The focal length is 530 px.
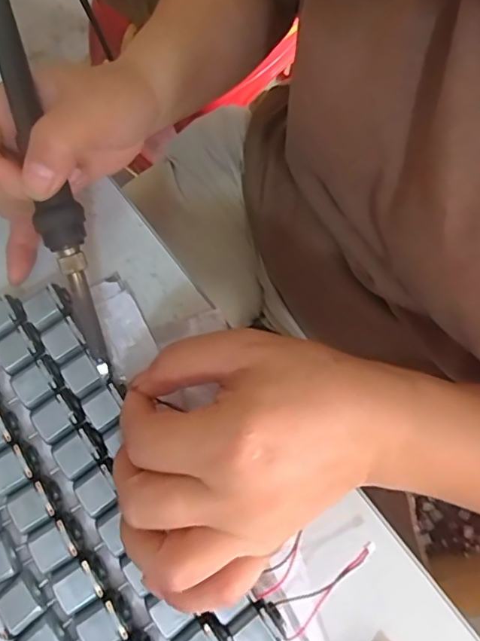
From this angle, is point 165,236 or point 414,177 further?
point 165,236

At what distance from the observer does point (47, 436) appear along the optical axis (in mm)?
253

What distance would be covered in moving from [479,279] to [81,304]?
0.572 feet

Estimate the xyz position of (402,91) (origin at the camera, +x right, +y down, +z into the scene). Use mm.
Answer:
(70, -100, 230)

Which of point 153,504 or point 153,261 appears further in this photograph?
point 153,261

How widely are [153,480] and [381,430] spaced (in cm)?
9.4

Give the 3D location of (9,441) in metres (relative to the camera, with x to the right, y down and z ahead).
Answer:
(-0.110, 0.056, 0.247)

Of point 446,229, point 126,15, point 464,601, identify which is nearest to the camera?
point 446,229

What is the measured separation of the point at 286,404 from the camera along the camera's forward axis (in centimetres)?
21.2

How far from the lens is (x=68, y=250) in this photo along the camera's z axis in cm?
22.8

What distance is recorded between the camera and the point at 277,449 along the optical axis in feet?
0.682

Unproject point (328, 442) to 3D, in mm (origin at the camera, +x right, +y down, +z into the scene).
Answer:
(33, 46, 222)

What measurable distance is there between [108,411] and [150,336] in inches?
1.74

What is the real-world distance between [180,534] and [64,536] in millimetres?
67

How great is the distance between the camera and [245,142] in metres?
0.431

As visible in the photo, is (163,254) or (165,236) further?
(165,236)

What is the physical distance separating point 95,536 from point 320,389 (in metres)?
0.128

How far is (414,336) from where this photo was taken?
0.351 meters

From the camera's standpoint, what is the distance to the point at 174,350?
23.8 centimetres

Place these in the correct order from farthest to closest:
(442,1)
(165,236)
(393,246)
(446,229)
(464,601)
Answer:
(464,601) > (165,236) > (393,246) > (446,229) > (442,1)

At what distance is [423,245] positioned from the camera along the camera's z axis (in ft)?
0.817

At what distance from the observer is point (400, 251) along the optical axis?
0.881 ft

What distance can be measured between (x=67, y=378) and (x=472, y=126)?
208 millimetres
